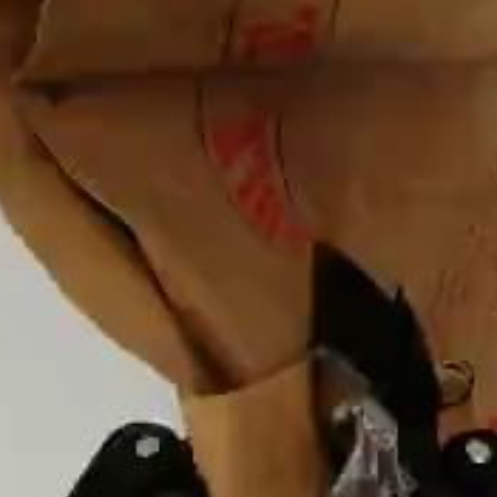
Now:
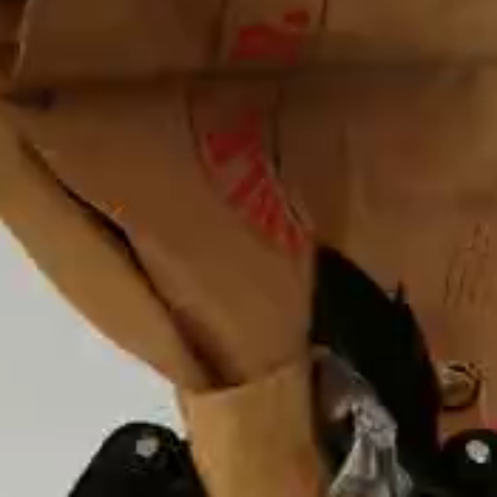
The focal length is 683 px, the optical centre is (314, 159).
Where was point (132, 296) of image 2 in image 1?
moved
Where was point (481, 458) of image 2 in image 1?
on the gripper
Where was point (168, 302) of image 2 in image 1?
moved
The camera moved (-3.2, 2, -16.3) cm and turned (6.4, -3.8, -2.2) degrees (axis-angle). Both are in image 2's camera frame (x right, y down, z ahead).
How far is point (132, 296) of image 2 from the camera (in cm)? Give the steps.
In image 1: it moved, so can't triangulate
Depth ≈ 14.2 cm
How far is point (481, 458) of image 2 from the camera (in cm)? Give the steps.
In image 1: it moves with the camera, so can't triangulate
Depth ≈ 12.6 cm
